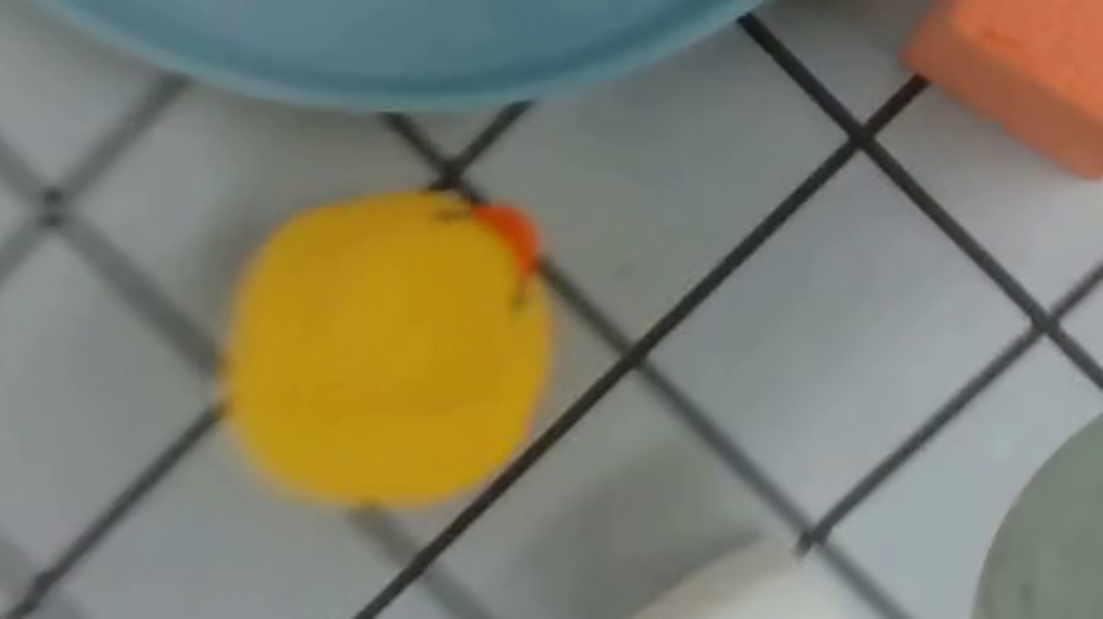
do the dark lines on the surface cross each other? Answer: yes, they cross to make a grid.
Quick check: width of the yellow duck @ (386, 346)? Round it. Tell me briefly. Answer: 5 cm, roughly.
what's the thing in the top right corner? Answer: an orange block
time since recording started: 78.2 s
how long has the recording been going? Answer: it's been going for 78.2 s.
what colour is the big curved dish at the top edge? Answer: light blue
